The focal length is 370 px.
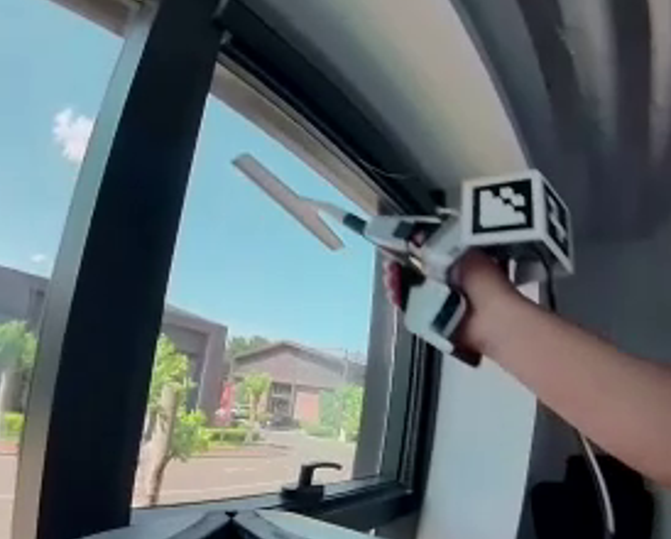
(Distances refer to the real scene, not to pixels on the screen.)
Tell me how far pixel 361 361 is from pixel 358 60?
26.84 inches

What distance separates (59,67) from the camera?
1.251ft

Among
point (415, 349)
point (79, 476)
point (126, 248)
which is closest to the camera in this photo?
point (79, 476)

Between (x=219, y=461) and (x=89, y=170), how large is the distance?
481 mm

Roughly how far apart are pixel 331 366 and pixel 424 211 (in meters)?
0.546

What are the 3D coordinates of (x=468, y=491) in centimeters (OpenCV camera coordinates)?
(38.0, 56.0, 89.1)

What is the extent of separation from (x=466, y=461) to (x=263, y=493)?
59.1 cm

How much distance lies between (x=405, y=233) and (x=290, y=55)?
464mm

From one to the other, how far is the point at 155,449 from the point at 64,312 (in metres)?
0.269

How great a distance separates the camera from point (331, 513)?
64.8 centimetres

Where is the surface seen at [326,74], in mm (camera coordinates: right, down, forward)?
(-3, -424, 796)

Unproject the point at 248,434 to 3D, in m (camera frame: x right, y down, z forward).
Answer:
(-0.143, 0.290, 0.597)

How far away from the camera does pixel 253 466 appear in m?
0.597

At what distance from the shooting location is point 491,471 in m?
0.884

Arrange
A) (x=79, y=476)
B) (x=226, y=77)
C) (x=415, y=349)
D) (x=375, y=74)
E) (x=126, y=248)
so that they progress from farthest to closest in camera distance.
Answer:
(x=415, y=349), (x=375, y=74), (x=226, y=77), (x=126, y=248), (x=79, y=476)

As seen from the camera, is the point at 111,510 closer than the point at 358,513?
Yes

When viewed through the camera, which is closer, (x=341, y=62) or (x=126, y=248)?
(x=126, y=248)

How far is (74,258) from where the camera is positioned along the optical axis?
0.302m

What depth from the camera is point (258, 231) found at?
0.666 metres

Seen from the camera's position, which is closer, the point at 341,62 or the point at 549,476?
the point at 341,62

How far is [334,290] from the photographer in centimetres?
85.4

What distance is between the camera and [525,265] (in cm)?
33.0

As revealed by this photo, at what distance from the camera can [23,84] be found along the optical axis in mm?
343
